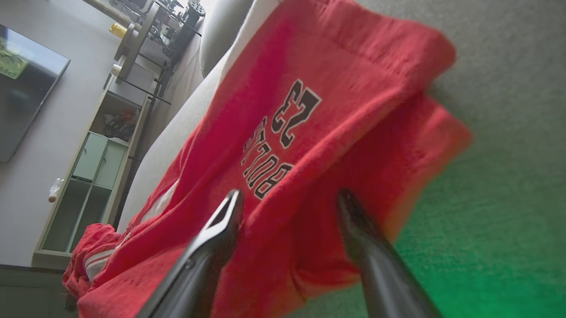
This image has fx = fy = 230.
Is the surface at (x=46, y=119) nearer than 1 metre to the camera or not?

No

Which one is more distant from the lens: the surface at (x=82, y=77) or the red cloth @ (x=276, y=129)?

the surface at (x=82, y=77)

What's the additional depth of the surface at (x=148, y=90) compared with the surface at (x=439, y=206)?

The surface at (x=148, y=90) is 2.5 metres farther back.

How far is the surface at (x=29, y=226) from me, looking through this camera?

1.7 metres.

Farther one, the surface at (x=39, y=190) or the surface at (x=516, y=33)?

That's the surface at (x=39, y=190).

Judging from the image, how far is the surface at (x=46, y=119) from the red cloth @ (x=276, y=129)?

Straight line: 2.9 metres.

